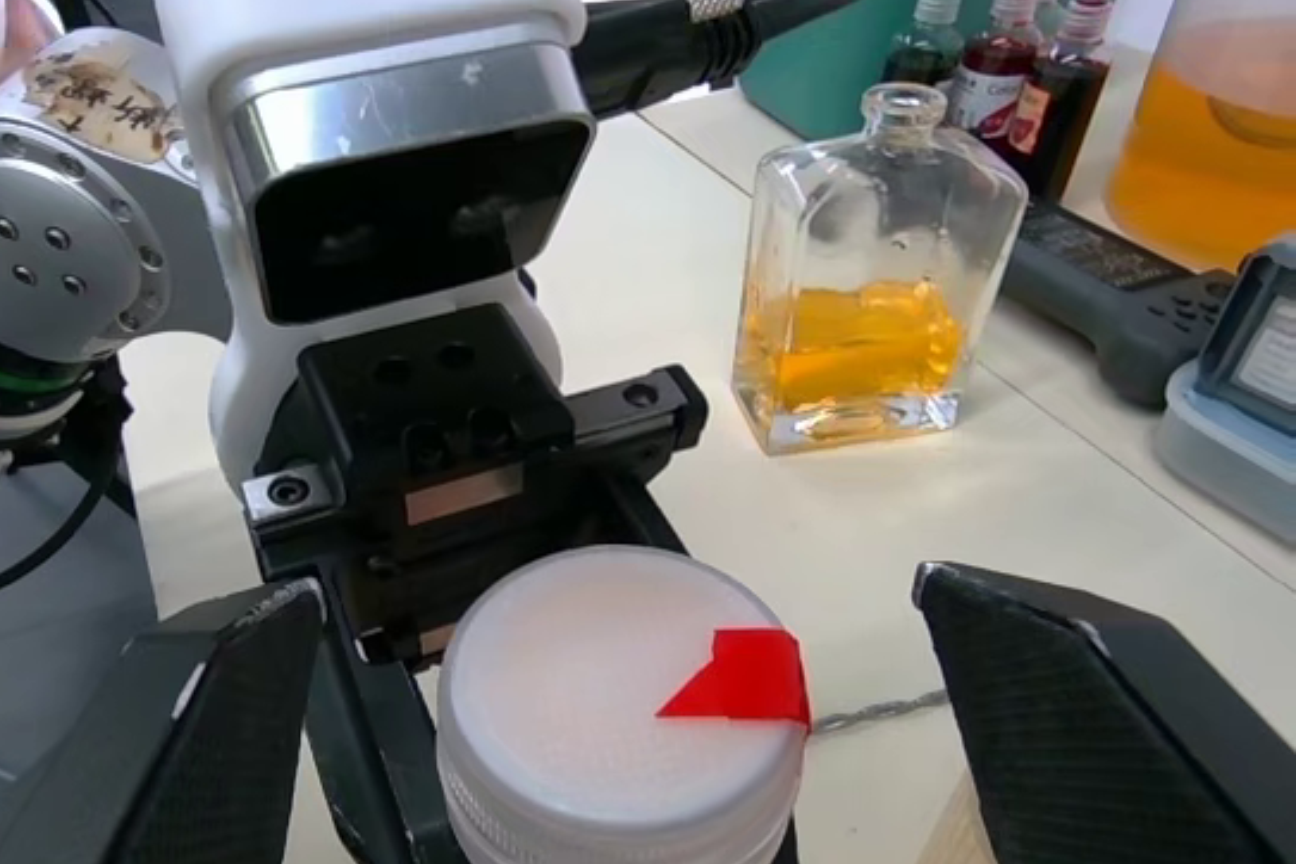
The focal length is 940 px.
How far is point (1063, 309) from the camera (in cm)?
44.1
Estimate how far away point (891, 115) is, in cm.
34.0
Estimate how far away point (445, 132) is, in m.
0.097
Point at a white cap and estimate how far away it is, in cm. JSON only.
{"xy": [621, 719], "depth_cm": 9.9}
